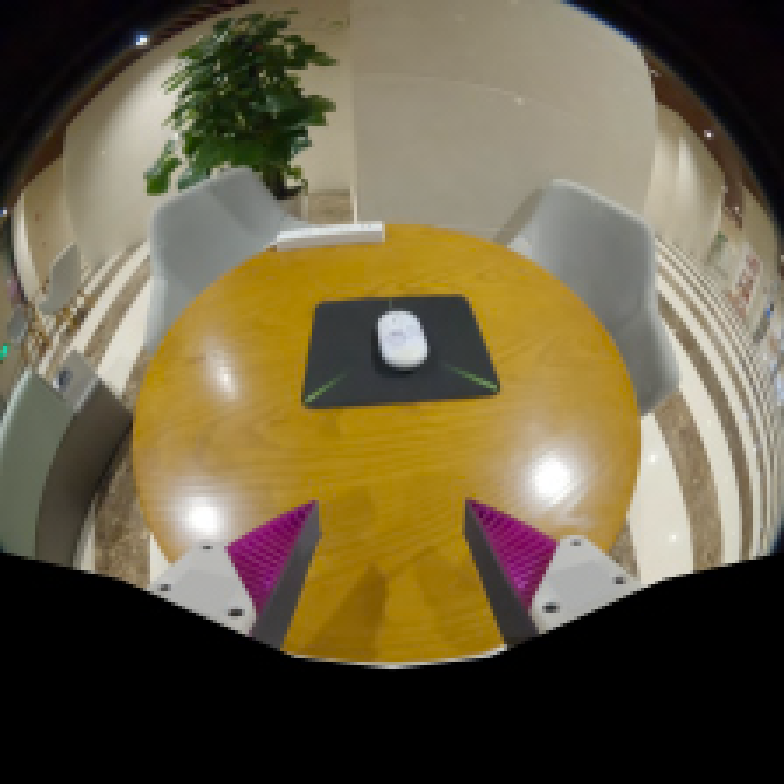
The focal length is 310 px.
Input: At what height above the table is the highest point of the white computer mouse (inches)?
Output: 1.1 in
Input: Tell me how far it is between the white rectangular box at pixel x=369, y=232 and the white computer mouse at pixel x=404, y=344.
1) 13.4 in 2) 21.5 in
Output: 1
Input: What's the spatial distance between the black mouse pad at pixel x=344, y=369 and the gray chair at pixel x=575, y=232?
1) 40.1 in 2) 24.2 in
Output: 1
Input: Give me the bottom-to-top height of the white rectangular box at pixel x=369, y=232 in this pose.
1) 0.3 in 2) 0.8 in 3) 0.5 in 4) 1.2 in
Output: 4
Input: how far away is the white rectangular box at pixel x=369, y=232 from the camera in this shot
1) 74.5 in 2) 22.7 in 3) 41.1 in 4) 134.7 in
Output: 2
